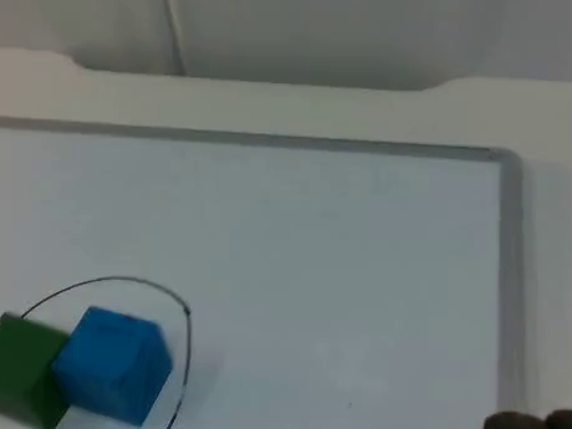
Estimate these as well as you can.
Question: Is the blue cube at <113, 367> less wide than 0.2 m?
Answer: Yep

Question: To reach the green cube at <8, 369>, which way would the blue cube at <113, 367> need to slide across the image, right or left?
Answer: left

